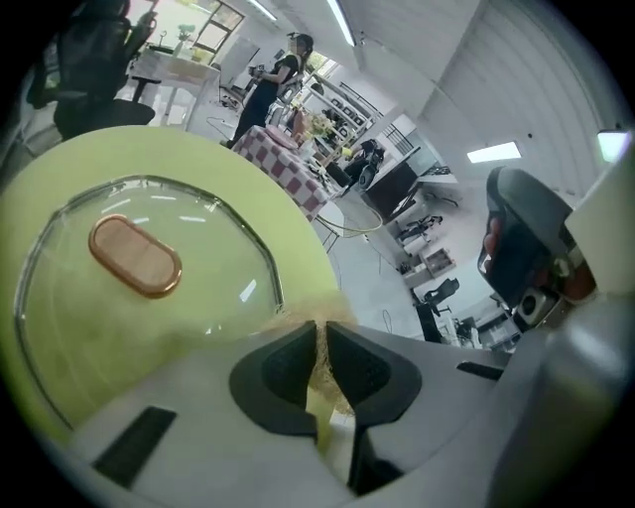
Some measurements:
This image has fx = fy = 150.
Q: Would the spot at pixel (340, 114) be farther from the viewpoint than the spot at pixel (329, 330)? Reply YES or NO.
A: YES
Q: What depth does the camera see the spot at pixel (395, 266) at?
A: It's roughly 3.82 metres from the lens.
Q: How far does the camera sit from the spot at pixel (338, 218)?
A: 1.23 metres, roughly.
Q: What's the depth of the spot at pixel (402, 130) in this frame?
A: Estimated at 3.38 metres.
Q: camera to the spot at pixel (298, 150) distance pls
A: Roughly 0.90 metres.
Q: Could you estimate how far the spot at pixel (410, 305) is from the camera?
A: About 3.12 metres.
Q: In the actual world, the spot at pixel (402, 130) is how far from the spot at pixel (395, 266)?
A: I get 4.01 metres.
